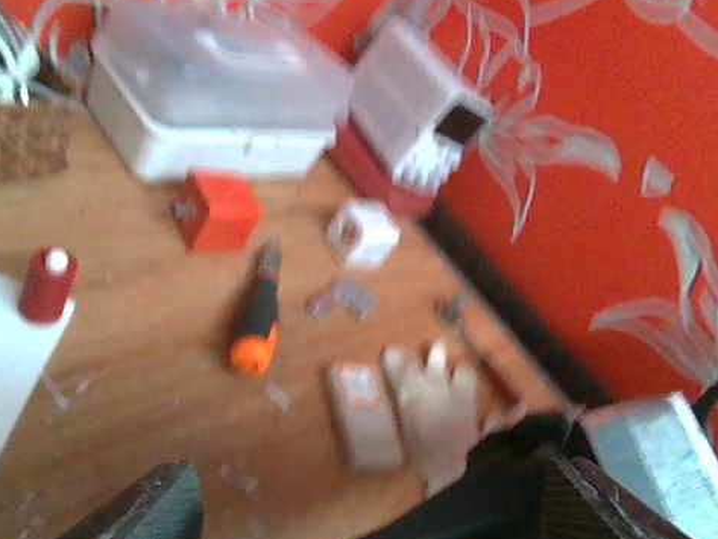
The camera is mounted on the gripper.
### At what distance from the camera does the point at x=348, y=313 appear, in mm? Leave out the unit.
645

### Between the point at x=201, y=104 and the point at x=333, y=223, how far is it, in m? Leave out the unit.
0.207

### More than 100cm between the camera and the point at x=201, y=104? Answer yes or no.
No.

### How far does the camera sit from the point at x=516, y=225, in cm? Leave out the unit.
85.5

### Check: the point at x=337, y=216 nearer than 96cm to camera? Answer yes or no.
Yes.

